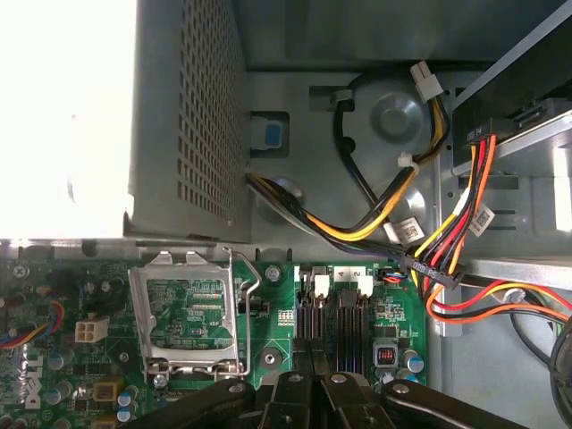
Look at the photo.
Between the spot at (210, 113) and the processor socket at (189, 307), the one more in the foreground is the spot at (210, 113).
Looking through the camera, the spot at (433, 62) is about 18.7 centimeters away.
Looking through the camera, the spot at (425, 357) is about 18.2 centimeters away.
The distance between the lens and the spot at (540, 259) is 14.3 centimeters.
